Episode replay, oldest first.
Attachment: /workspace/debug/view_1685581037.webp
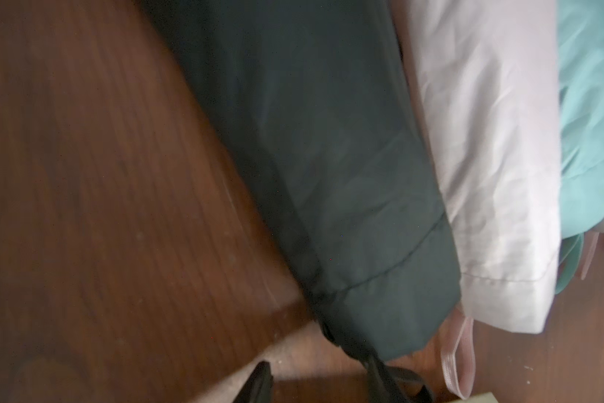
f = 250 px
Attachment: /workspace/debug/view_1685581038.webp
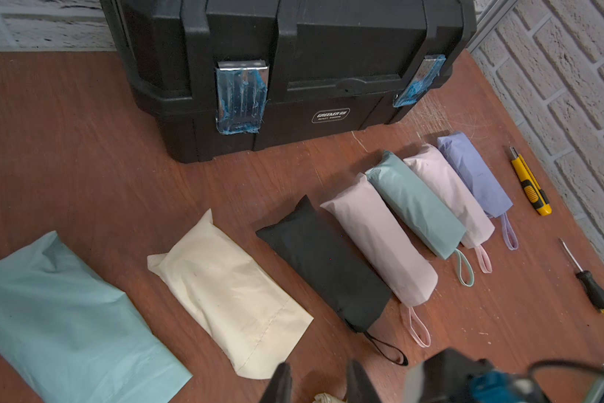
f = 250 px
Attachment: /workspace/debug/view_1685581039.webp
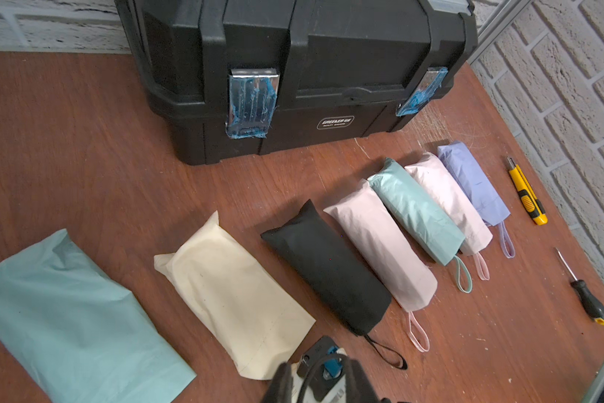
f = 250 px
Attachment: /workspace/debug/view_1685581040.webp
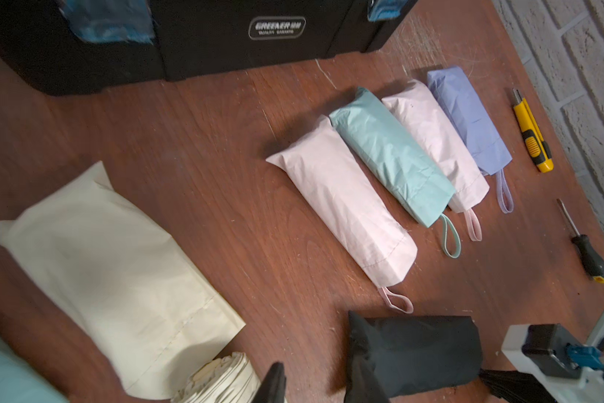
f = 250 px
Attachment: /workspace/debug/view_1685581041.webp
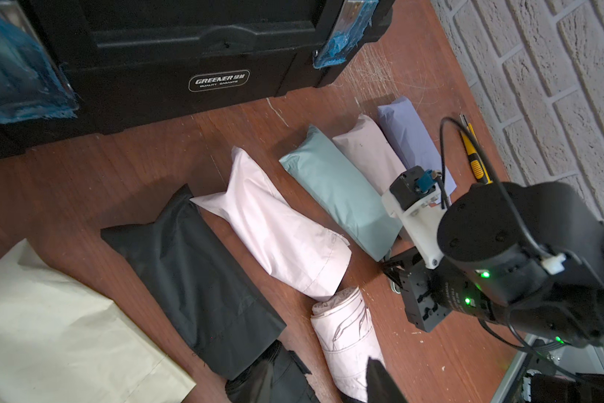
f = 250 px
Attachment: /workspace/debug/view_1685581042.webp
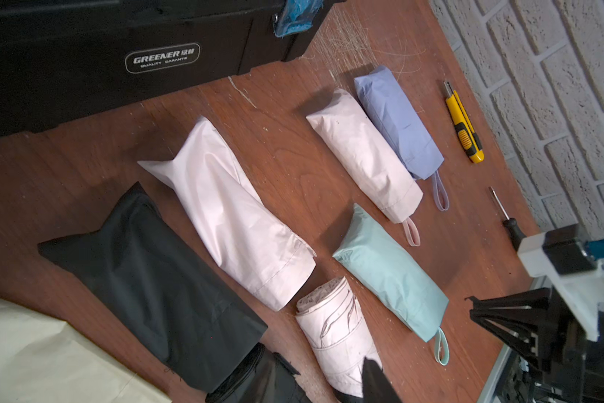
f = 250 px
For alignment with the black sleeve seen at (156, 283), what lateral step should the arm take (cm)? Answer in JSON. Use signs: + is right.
{"right_cm": -13.2}
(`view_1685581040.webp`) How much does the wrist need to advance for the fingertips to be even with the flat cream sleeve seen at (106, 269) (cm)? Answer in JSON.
{"answer_cm": 8.8}
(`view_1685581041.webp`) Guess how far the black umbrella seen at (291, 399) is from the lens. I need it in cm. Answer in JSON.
{"answer_cm": 22.6}
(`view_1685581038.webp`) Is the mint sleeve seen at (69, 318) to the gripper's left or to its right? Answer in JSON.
{"answer": "left"}
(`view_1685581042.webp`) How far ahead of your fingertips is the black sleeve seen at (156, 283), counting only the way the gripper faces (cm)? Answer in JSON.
{"answer_cm": 9.6}
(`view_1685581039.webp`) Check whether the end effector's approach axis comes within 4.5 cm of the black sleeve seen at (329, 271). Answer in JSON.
{"answer": false}
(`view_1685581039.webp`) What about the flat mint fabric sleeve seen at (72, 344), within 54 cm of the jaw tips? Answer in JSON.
{"answer": true}
